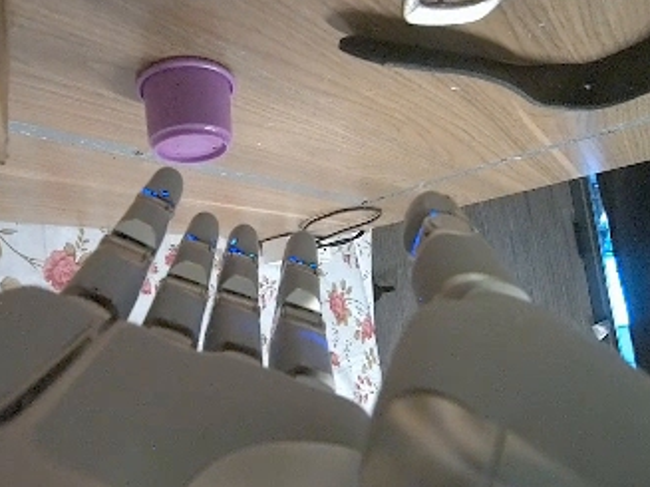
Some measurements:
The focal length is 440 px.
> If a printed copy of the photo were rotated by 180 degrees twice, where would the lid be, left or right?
Left
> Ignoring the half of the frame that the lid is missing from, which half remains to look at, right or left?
Left
